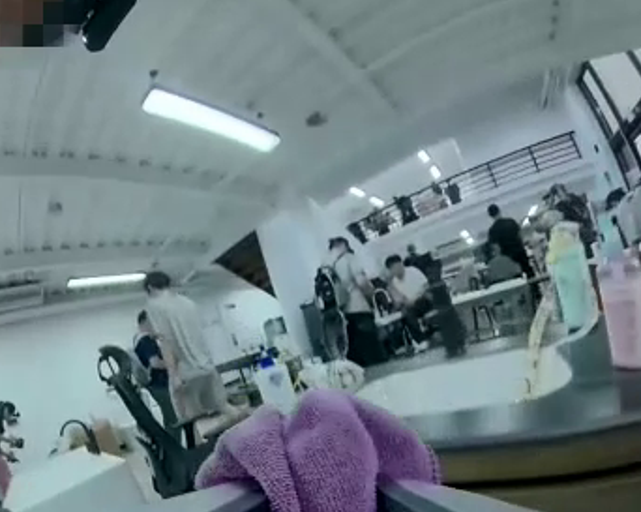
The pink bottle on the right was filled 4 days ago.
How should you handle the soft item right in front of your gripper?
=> Keep a firm grip on a bunched part of the fabric and move it slowly so it doesn't snag or knock anything over.
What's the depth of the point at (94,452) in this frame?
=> Measured from the camera, the point at (94,452) is 1.30 m away.
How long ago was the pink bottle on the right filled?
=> It was filled 4 days ago.
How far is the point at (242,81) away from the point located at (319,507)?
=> Between the point at (242,81) and the point located at (319,507), the distance is 2.70 m.
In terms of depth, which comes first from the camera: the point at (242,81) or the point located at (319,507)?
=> Of the point at (242,81) and the point located at (319,507), the shallower in depth is the point located at (319,507).
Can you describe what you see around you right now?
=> I'm in a bright, white-walled workspace with long ceiling lights and a railed upper level, and the view is tilted. Several people are standing or sitting around tables in the background. Close to me, a purple cloth is at my gripper, beside a dark-topped table with bottles on it.
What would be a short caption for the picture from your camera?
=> Purple cloth held in a busy workspace
